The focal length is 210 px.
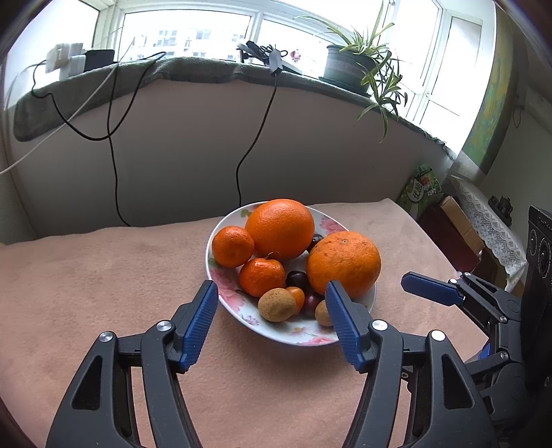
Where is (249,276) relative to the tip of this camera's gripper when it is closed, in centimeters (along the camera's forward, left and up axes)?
(4.3, 1.9, -0.5)

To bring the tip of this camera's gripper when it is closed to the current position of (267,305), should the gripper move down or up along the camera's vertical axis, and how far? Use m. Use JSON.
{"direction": "down", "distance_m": 0.024}

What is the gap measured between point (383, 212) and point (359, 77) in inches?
12.99

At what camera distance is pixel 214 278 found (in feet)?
0.56

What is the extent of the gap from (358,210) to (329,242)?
203 millimetres

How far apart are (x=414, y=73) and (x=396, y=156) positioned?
4.852 feet

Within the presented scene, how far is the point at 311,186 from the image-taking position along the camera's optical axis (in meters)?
0.50

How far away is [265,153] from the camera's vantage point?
38.5cm

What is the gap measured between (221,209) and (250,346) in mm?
314

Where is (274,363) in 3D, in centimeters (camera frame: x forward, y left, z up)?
(15.4, -0.2, -11.4)

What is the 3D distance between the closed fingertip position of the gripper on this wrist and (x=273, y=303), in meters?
0.03

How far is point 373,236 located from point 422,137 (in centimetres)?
53.8

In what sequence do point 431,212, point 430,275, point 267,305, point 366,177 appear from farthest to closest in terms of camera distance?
point 431,212, point 366,177, point 430,275, point 267,305

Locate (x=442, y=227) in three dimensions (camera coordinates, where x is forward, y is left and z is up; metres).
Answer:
(0.614, -0.643, 0.006)

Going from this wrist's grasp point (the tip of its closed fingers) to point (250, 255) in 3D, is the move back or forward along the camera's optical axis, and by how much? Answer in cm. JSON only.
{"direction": "forward", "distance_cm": 5.4}

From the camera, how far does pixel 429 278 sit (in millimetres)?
136

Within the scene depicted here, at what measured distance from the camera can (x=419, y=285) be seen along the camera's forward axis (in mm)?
140

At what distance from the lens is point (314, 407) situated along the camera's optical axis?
12.6cm

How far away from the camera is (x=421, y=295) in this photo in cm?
14.0

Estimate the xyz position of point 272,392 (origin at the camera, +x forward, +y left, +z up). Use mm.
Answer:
(134, 0, -132)

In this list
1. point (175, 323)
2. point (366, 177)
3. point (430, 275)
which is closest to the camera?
point (175, 323)

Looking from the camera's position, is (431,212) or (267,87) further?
(431,212)

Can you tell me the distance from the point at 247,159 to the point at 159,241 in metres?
0.23

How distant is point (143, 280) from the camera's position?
0.18 meters

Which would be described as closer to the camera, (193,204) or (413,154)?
(193,204)

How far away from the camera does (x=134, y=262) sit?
0.616 feet

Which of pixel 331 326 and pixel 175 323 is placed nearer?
pixel 175 323
